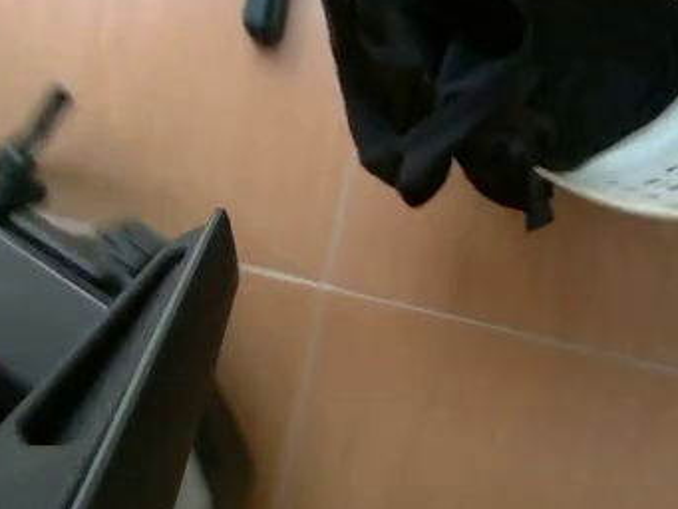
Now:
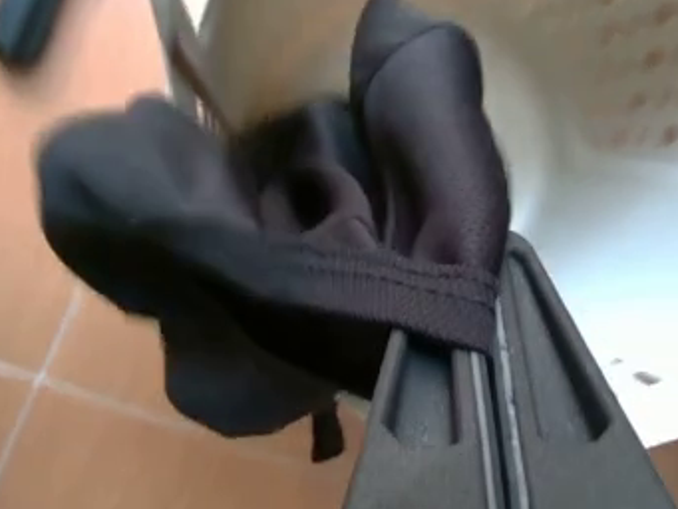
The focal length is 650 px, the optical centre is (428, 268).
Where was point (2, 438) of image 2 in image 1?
[306, 337]
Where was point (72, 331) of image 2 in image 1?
[341, 243]
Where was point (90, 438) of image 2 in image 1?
[369, 330]
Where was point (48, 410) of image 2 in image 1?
[335, 311]
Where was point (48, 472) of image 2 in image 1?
[343, 362]
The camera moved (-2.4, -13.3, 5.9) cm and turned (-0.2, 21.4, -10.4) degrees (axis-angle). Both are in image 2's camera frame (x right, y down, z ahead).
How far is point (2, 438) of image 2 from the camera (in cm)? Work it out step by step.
Same point in image 1: (306, 337)
Lens distortion: too large to triangulate
Estimated depth ≈ 60.4 cm
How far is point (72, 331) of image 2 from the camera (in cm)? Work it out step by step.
Same point in image 1: (341, 243)
Lens distortion: small
Corrected for the turn = (341, 243) rotated by (0.2, -21.4, 10.4) degrees = (76, 196)
Shift in y = 196 - 331 = -135 px
Pixels from centre = 196 - 268 = -72 px
Depth = (focal length × move down - pixels from centre × move ahead) / shift = (650 × (-13.3) - (-72) × 5.9) / (-135) = (-8645 - (-424.8)) / (-135) = -8220.2 / (-135) = 60.9 cm
